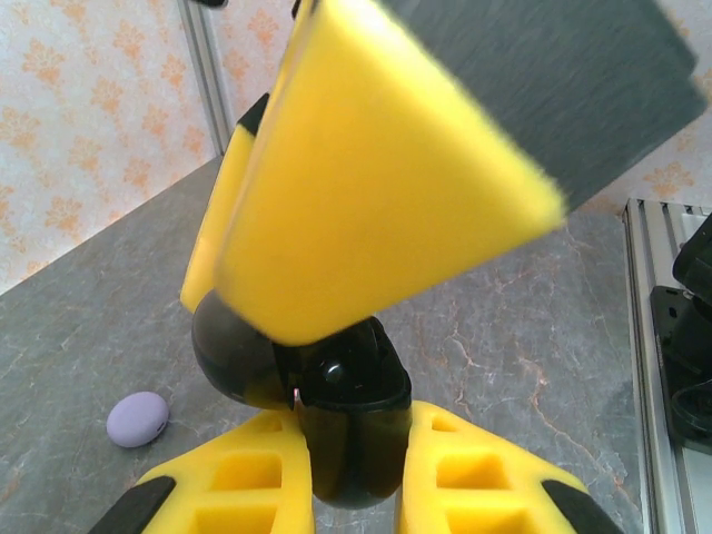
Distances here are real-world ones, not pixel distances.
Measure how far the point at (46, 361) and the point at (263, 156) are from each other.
51.8 centimetres
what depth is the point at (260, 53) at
74.9 centimetres
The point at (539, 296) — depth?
49.0 centimetres
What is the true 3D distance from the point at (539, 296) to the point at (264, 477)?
47.8 centimetres
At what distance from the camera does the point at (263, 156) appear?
4.8 centimetres
